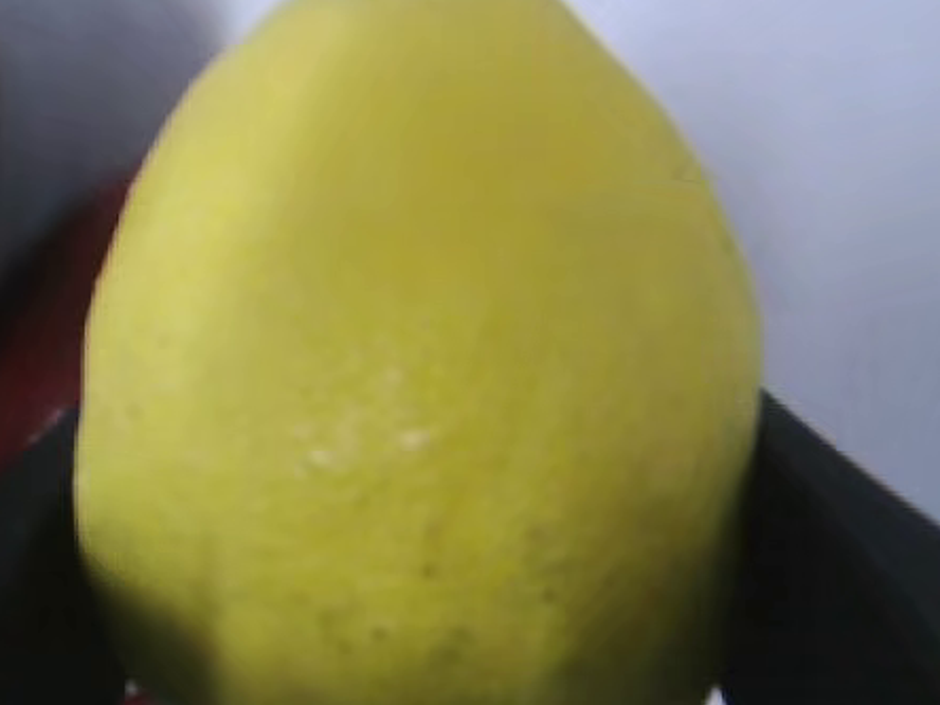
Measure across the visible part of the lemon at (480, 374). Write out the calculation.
Real size ≈ 5.8 cm
Edges: (83, 374), (758, 374)
Apparent size = 758 - 83 = 675 px
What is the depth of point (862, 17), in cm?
20.9
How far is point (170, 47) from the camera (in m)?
0.23
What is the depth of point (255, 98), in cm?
8.2
